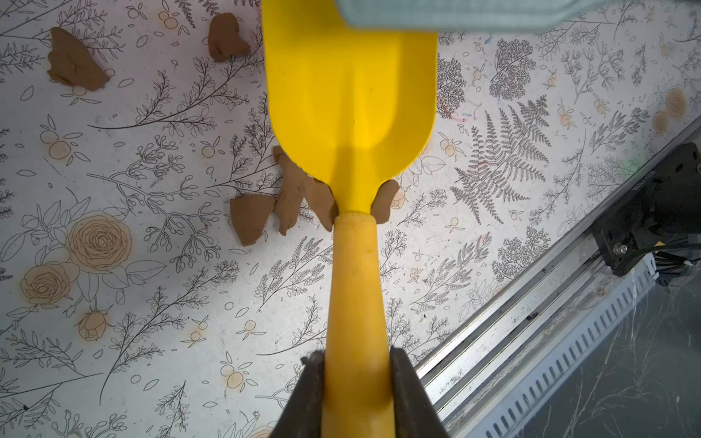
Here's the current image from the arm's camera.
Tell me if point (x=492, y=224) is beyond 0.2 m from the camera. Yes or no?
yes
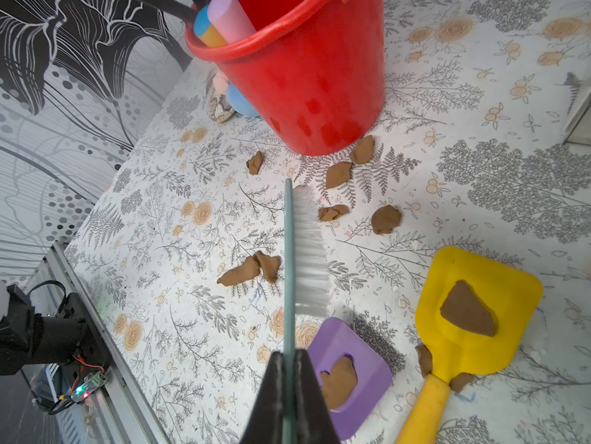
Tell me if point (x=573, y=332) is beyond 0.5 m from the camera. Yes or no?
no
